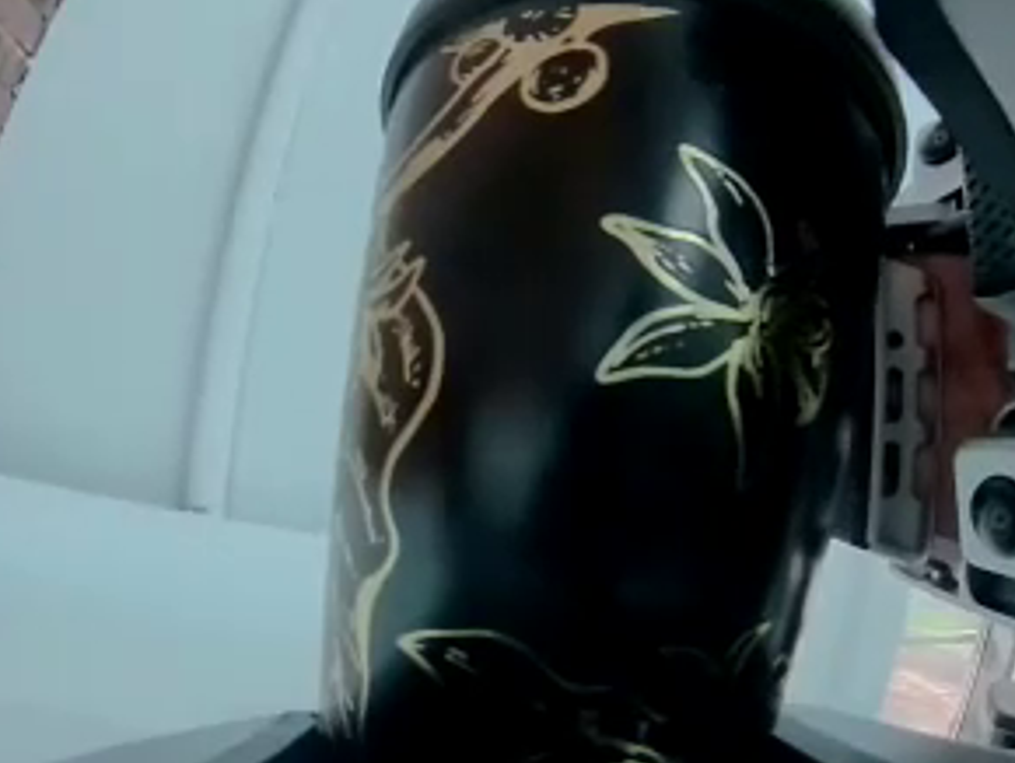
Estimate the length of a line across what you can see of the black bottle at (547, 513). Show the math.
Real size: about 7.9 cm
Opposite edges: (338, 488), (822, 546)
Size in pixels = sqrt((822 - 338)^2 + (546 - 488)^2) = 487 px
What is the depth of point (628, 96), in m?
0.06
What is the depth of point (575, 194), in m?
0.07
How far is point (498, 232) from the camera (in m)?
0.07
